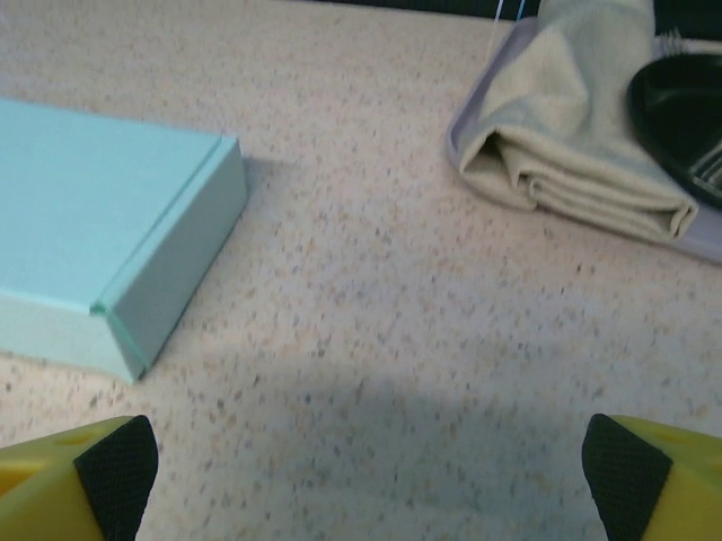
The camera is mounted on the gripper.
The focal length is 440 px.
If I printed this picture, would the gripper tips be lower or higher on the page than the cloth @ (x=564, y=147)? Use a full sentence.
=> In the picture, the gripper tips appear lower than the cloth @ (x=564, y=147).
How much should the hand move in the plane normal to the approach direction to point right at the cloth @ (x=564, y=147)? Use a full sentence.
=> The sideways and vertical offset from the gripper's axis to the cloth @ (x=564, y=147) is 88 mm to the right and 37 mm up.
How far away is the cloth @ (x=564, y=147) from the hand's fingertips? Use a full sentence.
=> Right now, the cloth @ (x=564, y=147) is 164 mm from the gripper tips.
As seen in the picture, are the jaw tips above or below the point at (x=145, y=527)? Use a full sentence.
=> The jaw tips appear above the point at (x=145, y=527) in the picture.
